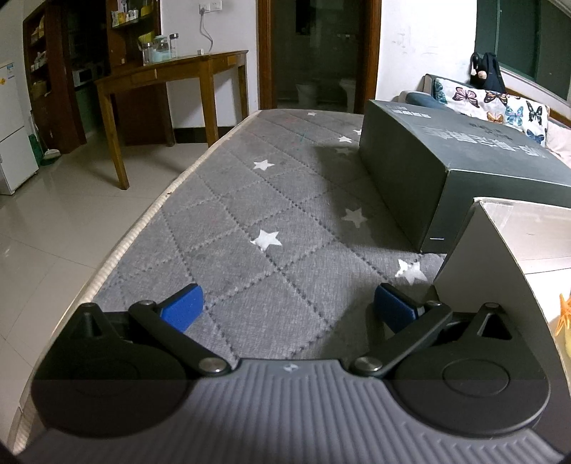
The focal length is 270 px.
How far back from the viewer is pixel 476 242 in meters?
0.12

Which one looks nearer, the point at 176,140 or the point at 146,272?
the point at 146,272

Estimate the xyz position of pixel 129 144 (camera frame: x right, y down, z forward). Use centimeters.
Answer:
(-159.5, -77.7, 220.3)

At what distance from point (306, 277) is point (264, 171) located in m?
0.15

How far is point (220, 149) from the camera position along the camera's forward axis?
338 millimetres

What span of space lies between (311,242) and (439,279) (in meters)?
0.10

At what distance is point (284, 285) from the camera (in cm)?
16.5

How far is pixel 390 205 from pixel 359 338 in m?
0.13

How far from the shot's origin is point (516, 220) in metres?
0.12

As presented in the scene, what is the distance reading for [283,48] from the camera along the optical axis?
2.74 m

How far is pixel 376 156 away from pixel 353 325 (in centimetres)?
18.6

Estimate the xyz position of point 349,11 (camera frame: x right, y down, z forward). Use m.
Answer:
(0.669, -2.447, 2.297)

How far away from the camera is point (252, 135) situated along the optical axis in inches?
14.82

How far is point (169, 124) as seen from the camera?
6.629 ft

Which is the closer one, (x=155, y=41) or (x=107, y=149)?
(x=155, y=41)

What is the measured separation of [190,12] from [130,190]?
56.20 inches

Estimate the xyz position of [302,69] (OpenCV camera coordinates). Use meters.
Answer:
(0.141, -1.869, 2.864)

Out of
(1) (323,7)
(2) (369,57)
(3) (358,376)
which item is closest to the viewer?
(3) (358,376)

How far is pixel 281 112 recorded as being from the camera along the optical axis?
48.1cm

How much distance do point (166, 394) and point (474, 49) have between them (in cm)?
237.1

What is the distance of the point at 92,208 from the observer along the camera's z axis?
1.39 metres

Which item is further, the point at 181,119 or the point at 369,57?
the point at 181,119

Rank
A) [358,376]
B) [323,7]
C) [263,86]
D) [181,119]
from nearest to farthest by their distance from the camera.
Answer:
[358,376]
[263,86]
[181,119]
[323,7]
